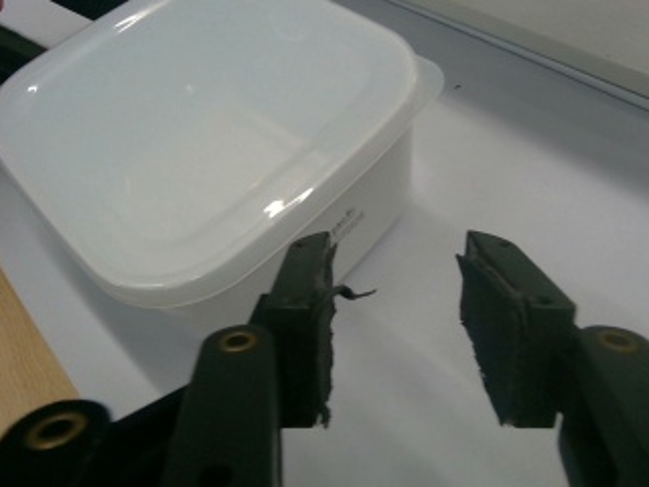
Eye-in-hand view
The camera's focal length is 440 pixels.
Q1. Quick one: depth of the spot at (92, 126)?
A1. 147 mm

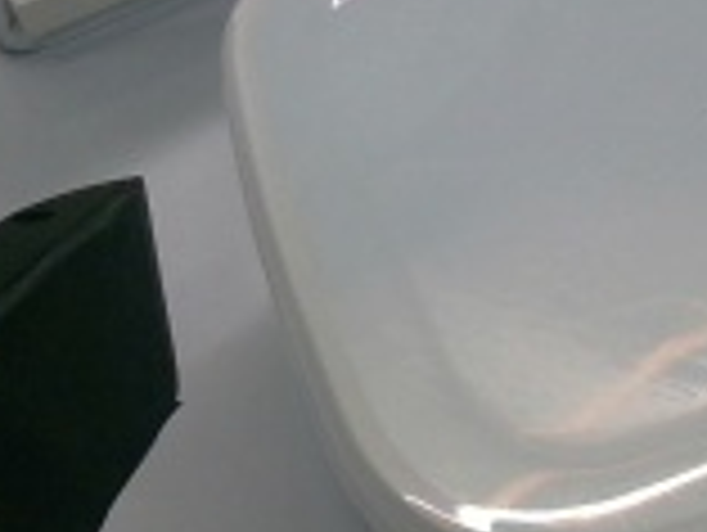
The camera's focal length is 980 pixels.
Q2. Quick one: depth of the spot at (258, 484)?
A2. 172 mm

